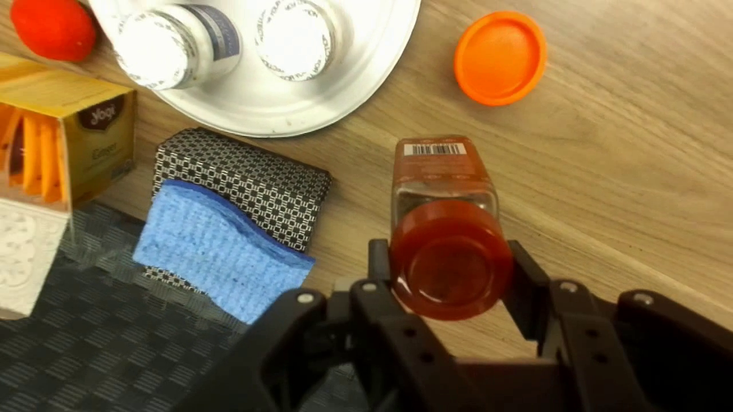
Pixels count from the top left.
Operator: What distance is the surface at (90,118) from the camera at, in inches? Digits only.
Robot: 10.8
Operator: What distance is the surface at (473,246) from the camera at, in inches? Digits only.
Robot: 5.7
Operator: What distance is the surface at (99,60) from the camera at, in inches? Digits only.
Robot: 12.3
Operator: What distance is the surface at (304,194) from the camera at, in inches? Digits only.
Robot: 11.2
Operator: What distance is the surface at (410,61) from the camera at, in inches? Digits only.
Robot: 11.7
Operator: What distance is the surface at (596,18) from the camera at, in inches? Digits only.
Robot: 10.9
